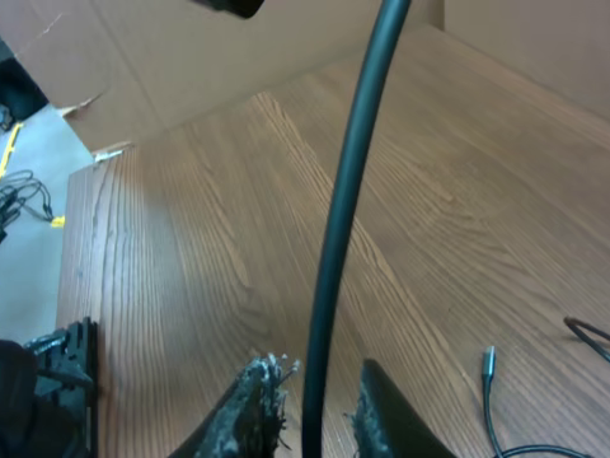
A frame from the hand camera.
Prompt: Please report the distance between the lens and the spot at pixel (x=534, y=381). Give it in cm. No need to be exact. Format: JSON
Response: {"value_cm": 37}

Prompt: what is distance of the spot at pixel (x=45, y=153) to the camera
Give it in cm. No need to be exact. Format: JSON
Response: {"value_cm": 301}

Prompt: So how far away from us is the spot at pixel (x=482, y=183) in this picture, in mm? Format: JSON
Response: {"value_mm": 537}

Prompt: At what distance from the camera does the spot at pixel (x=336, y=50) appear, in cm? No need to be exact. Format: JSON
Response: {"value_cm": 86}

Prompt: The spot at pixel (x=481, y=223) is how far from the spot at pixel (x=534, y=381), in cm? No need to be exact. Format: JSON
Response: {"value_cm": 20}

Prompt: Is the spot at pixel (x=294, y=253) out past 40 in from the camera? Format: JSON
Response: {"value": false}

